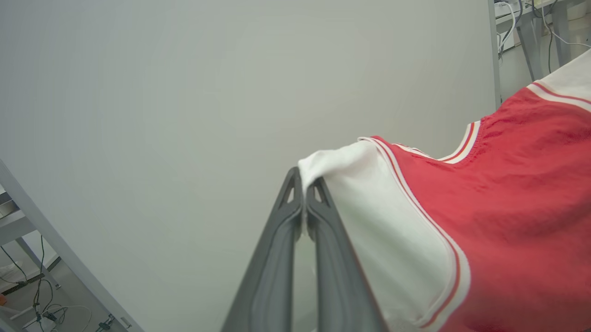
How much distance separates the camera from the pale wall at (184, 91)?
43 centimetres
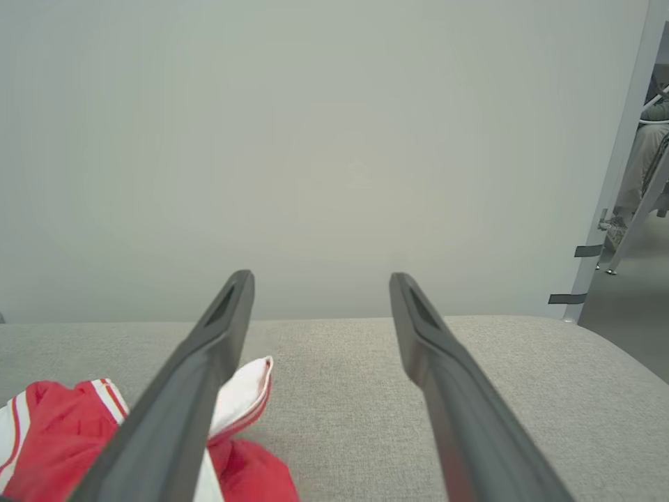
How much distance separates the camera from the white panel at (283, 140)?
53 centimetres
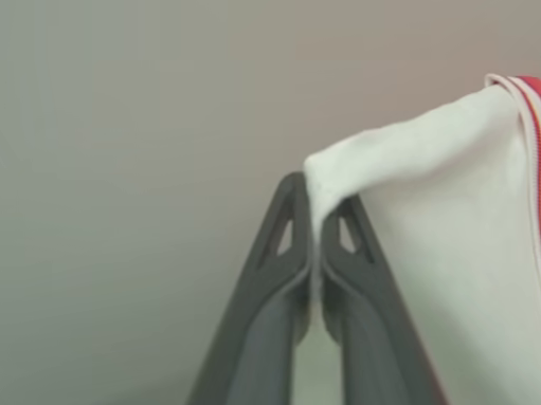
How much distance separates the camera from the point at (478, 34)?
39 centimetres
